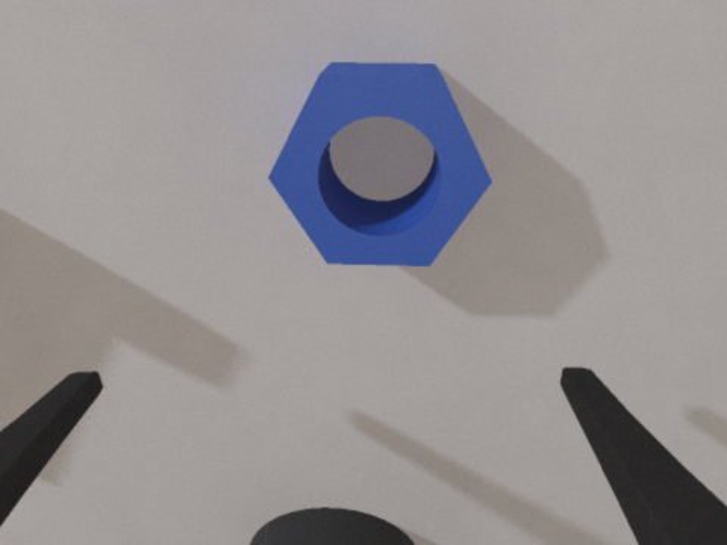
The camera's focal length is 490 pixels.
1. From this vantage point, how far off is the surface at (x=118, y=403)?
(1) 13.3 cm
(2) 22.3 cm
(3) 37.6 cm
(1) 13.3 cm
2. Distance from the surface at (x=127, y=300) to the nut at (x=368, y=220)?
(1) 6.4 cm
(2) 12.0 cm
(1) 6.4 cm
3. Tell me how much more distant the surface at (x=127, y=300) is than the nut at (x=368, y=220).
2.5 cm
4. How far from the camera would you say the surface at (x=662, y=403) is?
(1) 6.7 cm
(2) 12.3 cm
(2) 12.3 cm
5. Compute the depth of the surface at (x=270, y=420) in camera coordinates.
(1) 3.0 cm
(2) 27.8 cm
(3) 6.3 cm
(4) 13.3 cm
(4) 13.3 cm
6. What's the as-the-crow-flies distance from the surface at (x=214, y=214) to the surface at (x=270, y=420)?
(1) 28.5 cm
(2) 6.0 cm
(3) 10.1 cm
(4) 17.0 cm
(2) 6.0 cm
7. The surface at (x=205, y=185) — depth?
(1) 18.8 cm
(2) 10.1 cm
(2) 10.1 cm
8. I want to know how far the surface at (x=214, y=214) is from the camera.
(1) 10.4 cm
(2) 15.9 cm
(1) 10.4 cm
